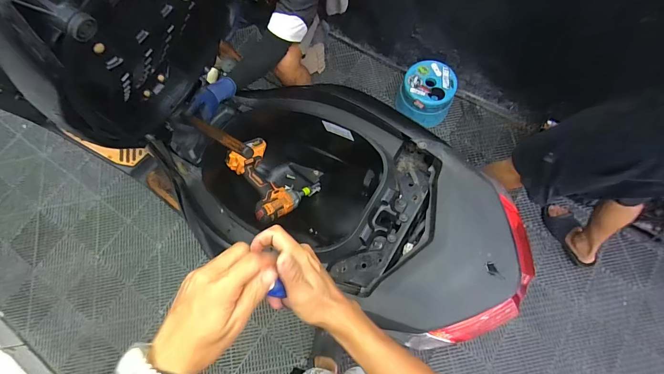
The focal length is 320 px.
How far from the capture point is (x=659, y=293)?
1.25 metres

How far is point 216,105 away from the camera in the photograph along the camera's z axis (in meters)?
0.87

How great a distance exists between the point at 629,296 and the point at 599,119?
103.6 cm

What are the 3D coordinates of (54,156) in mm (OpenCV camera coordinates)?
(-1343, -146, 1555)

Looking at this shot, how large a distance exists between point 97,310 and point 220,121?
1064 mm

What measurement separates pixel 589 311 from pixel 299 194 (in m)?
1.27

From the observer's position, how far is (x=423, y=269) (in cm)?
55.3

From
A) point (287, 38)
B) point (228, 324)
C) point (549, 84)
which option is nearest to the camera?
point (228, 324)

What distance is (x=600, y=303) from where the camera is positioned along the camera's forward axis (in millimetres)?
1292

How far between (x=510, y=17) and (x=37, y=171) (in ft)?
7.35

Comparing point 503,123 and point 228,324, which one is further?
point 503,123

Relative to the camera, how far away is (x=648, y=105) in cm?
59.6

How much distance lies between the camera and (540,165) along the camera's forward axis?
86.0 cm

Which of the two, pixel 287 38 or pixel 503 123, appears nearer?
pixel 287 38

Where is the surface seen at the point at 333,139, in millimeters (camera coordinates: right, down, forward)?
(5, -149, 1009)

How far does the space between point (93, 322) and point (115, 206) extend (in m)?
0.49

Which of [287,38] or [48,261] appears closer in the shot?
[287,38]

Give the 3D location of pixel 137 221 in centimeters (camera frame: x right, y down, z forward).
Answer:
(-87.2, 15.5, 144.4)

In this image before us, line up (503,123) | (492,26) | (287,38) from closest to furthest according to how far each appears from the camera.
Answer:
(287,38)
(492,26)
(503,123)

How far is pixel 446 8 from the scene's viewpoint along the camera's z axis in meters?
1.38

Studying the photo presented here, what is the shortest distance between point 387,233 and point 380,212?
0.04 metres

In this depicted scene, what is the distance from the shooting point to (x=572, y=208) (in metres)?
1.34

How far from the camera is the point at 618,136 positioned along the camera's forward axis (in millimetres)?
665
